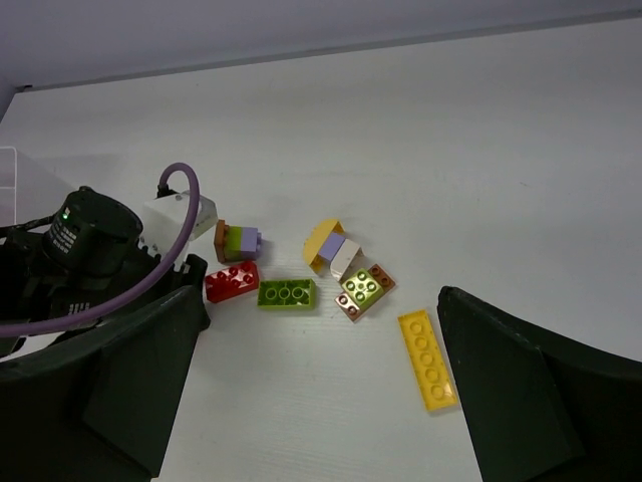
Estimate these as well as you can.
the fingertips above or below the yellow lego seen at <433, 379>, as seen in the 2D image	above
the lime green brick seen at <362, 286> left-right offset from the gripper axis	right: 4.6 centimetres
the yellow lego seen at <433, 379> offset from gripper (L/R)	right: 11.3 centimetres
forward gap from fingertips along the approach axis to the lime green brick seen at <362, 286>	15.5 centimetres
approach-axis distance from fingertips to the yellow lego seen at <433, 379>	6.8 centimetres
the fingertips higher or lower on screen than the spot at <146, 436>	higher
